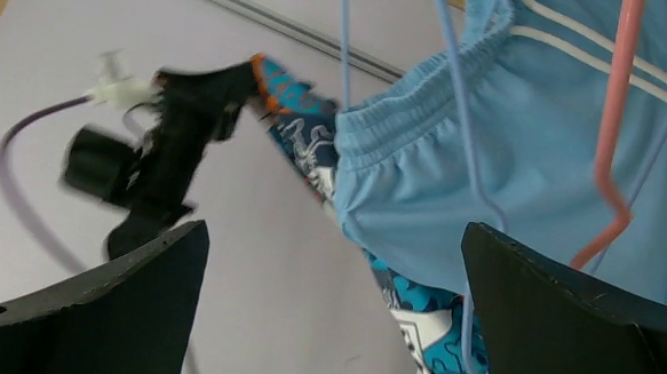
Which way must you shift to be aligned with the fabric @ (404, 204): left or right?
right
Report the distance the fabric @ (404, 204) lies ahead of the fingertips along the gripper's heading. (Unit: millimetres) Just the number.
121
